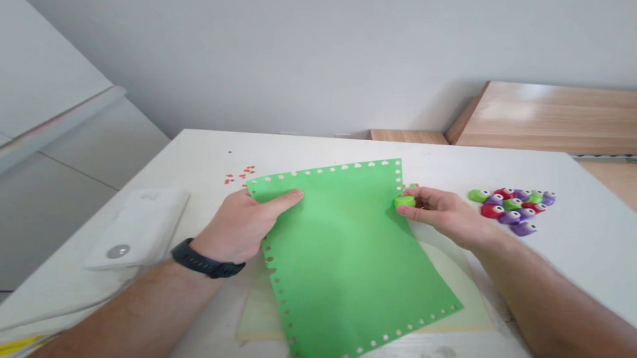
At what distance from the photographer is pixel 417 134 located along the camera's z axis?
0.980m

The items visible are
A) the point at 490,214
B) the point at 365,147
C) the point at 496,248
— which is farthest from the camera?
the point at 365,147

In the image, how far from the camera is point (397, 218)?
0.928ft

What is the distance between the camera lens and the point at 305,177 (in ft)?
0.888

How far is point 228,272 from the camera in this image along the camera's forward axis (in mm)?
207

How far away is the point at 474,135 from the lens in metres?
1.131

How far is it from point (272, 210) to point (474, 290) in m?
0.304

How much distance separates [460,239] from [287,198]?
221 millimetres

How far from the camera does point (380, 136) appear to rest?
0.972 m

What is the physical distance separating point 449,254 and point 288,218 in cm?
25.1

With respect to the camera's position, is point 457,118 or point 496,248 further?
point 457,118

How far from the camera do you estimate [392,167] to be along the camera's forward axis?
262 millimetres

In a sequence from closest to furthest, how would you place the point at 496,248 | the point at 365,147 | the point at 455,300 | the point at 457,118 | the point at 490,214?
the point at 496,248 → the point at 455,300 → the point at 490,214 → the point at 365,147 → the point at 457,118

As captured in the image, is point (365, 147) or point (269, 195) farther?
point (365, 147)

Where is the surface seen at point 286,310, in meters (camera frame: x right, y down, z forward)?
(-0.037, 0.204, 0.222)

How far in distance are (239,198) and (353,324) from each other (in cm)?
23.6

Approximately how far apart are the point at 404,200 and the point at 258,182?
7.97 inches

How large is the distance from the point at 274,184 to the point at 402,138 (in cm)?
89.6

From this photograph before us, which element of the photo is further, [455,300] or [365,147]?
[365,147]

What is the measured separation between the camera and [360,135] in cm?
101.4

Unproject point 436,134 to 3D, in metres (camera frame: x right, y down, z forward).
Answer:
(0.631, -0.319, 0.975)

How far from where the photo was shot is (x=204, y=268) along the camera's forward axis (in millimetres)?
196

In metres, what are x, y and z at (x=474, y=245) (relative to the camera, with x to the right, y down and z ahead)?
(0.186, 0.105, 0.193)
